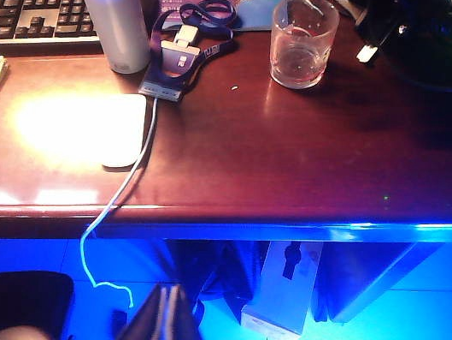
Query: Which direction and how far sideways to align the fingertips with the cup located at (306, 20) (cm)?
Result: 12.9 centimeters right.
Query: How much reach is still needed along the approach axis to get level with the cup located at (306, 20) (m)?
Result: I'd say 0.429 meters.
